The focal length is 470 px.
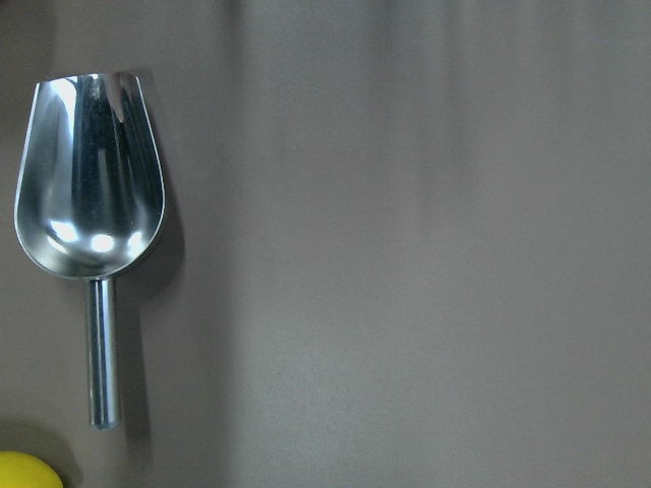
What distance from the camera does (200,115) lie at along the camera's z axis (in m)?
0.340

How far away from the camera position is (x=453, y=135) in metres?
0.341

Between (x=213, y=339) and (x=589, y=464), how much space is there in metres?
0.301

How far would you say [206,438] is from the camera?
0.354 m

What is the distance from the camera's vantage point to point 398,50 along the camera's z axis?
33.8 cm

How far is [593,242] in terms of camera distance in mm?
347

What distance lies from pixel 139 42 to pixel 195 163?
3.71 inches

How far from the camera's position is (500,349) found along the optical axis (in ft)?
1.152

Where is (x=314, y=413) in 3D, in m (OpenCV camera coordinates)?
(-0.009, 0.128, 0.353)

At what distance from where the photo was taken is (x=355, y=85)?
339 millimetres

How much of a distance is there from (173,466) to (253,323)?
0.411 feet

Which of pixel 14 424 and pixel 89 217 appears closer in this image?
pixel 89 217

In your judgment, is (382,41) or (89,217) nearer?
(89,217)

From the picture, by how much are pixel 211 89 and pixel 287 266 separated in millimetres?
139

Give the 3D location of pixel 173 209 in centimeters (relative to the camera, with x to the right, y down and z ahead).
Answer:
(-11.2, -2.4, 34.4)

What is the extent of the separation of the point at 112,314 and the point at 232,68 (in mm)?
189

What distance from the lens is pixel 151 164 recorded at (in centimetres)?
31.3

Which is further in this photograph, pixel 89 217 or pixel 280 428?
pixel 280 428

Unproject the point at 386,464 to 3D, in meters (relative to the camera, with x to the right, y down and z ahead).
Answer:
(0.045, 0.168, 0.356)

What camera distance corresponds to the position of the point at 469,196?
1.129 feet

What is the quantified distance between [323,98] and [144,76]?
13.0 cm
